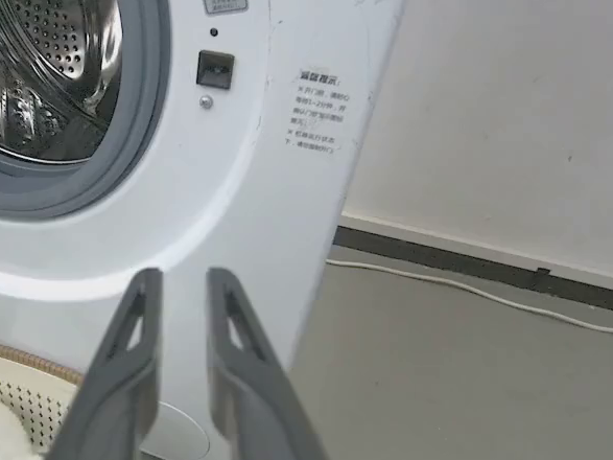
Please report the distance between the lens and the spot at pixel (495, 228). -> 959 millimetres
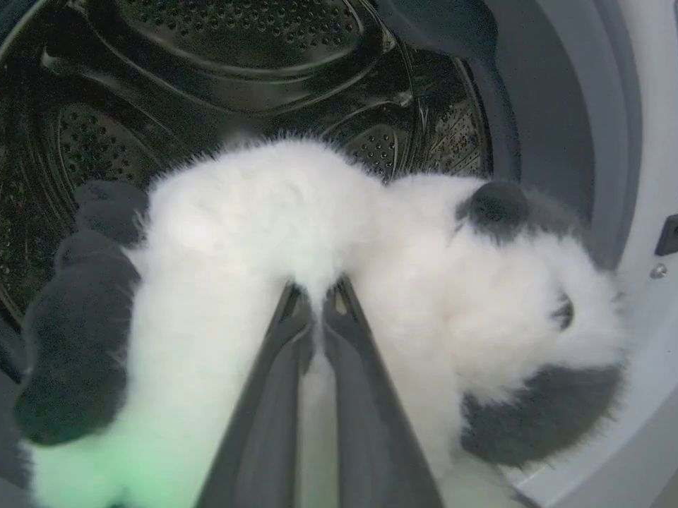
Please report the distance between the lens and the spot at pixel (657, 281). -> 197 millimetres
